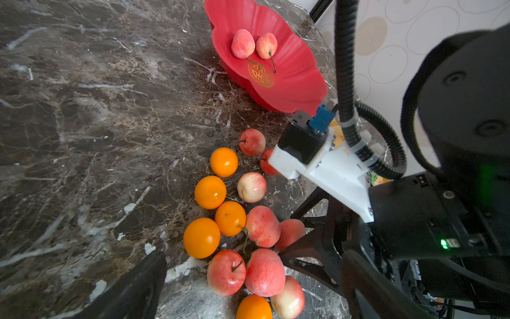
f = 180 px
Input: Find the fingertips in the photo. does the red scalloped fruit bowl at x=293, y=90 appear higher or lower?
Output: higher
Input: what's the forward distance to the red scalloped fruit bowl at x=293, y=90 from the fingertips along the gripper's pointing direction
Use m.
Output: 0.334
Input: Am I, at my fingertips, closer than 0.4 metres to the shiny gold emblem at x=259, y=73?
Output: yep
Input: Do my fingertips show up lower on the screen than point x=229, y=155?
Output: yep
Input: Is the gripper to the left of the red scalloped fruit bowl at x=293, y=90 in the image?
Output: yep
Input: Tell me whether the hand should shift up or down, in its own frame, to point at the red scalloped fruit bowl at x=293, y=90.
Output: up
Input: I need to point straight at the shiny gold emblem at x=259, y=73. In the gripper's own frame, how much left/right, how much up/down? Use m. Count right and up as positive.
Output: [0.013, 0.070]
